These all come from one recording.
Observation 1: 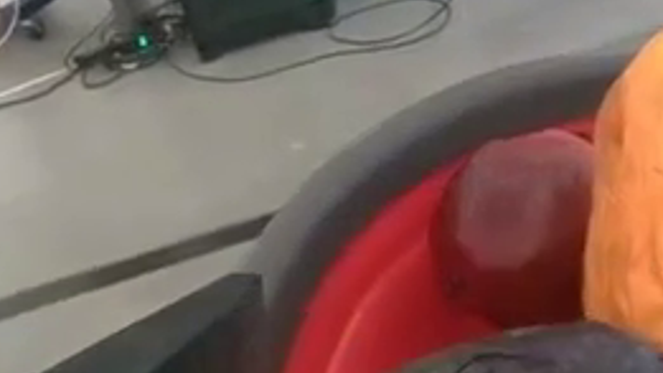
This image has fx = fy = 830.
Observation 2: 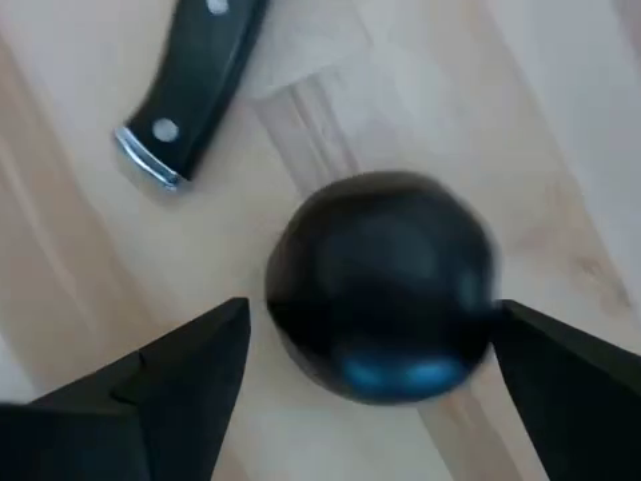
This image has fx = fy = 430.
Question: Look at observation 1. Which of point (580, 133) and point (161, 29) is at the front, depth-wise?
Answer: point (580, 133)

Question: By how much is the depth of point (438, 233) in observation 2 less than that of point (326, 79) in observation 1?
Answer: 2543 mm

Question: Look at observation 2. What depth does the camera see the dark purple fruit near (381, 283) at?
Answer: 86 mm

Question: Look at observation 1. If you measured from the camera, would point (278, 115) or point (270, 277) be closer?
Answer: point (270, 277)

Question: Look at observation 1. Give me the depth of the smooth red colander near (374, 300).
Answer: 200 mm

